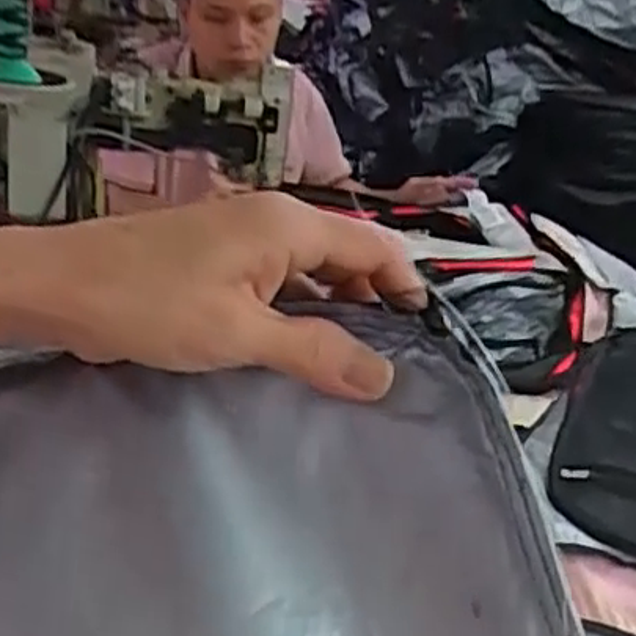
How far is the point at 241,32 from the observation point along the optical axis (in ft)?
4.96

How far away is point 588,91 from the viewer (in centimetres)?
181.7

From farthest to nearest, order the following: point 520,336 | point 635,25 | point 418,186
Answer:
point 635,25
point 418,186
point 520,336

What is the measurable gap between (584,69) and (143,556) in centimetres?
174.8

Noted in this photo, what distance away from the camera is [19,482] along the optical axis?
1.044 feet

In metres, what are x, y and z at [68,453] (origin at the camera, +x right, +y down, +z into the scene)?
(-0.084, 0.046, 0.319)

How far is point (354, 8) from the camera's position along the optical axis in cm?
234.9

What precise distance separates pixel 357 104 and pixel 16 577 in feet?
6.52

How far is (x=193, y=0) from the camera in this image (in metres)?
1.55

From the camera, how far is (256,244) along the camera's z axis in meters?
0.30

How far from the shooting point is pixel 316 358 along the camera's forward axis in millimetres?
315

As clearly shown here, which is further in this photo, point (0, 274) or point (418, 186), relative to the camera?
point (418, 186)

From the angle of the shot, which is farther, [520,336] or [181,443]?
[520,336]

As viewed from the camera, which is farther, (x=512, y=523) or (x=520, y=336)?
(x=520, y=336)

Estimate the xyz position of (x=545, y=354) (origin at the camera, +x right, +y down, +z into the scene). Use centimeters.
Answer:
(34.1, 5.6, 143.6)

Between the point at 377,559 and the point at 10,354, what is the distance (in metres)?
0.15

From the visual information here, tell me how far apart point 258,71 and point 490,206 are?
51.6 centimetres

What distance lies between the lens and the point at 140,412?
12.74 inches

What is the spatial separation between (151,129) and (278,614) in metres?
1.06

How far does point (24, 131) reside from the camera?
129.5 centimetres

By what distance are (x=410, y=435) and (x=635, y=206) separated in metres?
1.53

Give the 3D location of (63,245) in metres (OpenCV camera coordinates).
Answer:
(-0.079, -0.022, 0.301)

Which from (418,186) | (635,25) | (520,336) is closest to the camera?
(520,336)
